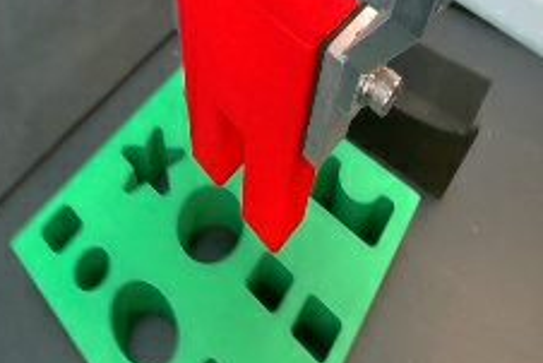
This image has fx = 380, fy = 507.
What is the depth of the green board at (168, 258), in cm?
27.7
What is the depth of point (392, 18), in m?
0.09
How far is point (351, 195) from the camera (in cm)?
30.0
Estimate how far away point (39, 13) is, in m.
0.39
